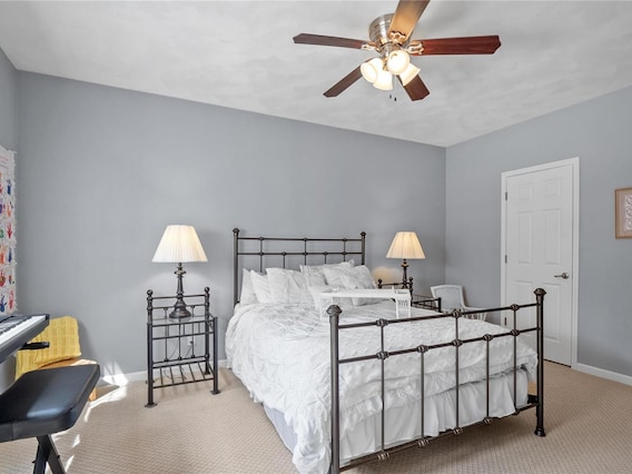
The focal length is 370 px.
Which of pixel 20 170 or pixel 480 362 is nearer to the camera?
pixel 480 362

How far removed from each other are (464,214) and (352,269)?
2.09m

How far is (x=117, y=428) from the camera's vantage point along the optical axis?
2.62 metres

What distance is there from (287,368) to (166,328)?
6.25 feet

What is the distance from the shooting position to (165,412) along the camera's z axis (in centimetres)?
288

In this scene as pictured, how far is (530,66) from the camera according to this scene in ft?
9.52

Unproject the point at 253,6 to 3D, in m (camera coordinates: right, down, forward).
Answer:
(-0.38, -1.39, 2.26)

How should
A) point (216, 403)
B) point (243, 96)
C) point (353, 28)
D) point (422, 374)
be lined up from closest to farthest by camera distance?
point (422, 374), point (353, 28), point (216, 403), point (243, 96)

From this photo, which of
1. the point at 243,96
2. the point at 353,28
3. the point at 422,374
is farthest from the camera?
the point at 243,96

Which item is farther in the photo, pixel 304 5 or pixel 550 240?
pixel 550 240

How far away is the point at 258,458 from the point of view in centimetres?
223

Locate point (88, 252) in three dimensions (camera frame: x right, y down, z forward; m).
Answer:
(-2.00, 0.13, 3.36)

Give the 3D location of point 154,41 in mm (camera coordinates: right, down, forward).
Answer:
(-1150, -1392, 2693)

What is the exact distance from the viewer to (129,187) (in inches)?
138

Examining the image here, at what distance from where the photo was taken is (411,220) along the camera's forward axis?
4.97 m

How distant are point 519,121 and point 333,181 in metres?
2.26

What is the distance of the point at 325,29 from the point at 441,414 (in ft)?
8.30

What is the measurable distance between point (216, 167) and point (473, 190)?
329 cm

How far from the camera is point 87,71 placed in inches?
125

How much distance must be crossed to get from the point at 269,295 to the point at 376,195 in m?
2.04

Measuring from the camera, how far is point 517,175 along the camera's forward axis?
427cm

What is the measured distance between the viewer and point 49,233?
10.6ft

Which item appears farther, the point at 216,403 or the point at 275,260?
the point at 275,260
